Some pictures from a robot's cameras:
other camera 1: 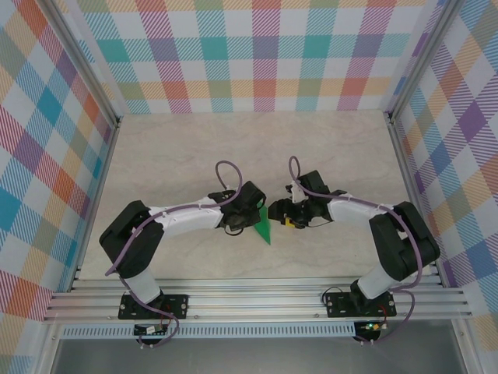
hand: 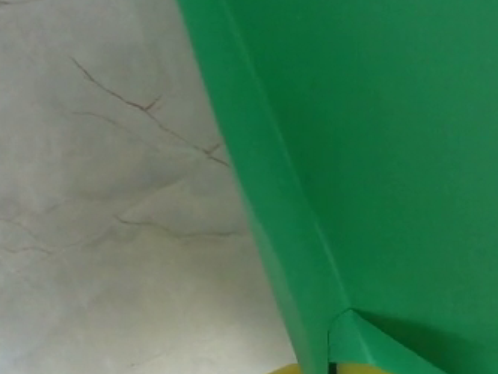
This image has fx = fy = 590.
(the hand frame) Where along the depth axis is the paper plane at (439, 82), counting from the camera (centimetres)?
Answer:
12.6 centimetres
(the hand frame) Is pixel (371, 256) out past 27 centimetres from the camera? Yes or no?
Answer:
no
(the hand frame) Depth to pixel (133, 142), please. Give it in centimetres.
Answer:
11.8 centimetres
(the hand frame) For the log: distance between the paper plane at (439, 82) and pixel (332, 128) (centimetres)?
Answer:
2.6 centimetres
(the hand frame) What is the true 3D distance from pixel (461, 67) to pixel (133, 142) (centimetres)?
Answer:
7.2 centimetres
